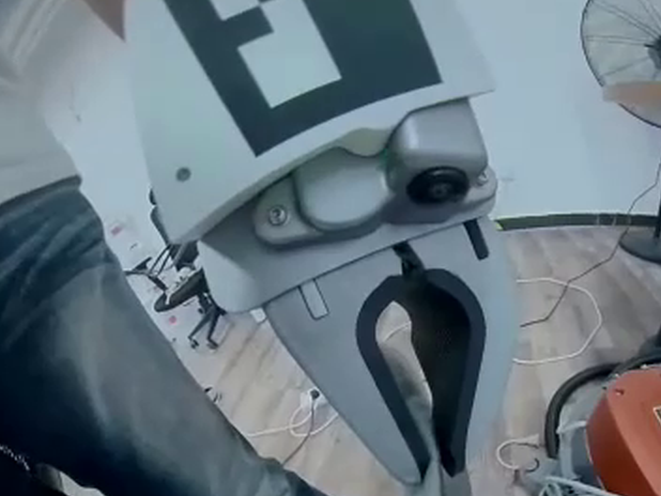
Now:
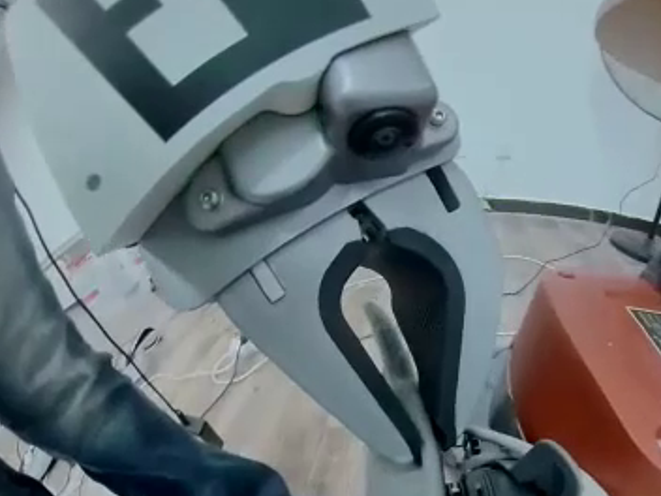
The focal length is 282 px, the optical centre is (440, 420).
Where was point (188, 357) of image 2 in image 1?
[258, 413]
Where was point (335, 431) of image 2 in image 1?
hidden
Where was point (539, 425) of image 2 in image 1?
[614, 483]
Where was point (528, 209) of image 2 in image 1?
[538, 224]
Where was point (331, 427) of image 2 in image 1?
hidden
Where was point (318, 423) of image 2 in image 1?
hidden
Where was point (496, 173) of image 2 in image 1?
[504, 196]
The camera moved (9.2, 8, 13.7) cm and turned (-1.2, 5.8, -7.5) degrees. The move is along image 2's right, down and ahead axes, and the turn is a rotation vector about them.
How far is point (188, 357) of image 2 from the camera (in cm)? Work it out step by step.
Same point in image 1: (258, 413)
Lens distortion: too large to triangulate
Estimated depth ≈ 84.8 cm
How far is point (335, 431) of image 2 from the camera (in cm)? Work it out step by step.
Same point in image 1: hidden, so can't triangulate
Estimated depth ≈ 63.4 cm
